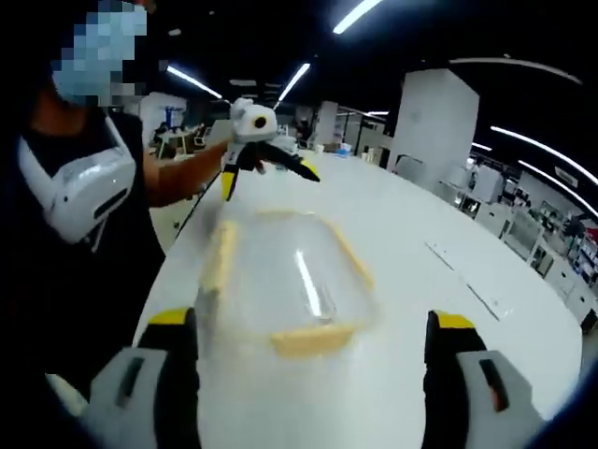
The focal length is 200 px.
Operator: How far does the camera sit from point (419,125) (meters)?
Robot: 2.519
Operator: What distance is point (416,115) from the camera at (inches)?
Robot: 99.8
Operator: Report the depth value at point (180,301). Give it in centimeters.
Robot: 20.0
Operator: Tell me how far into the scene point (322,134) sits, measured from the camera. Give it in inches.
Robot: 228.0
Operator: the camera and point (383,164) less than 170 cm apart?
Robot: No.
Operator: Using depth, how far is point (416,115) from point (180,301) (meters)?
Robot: 3.616
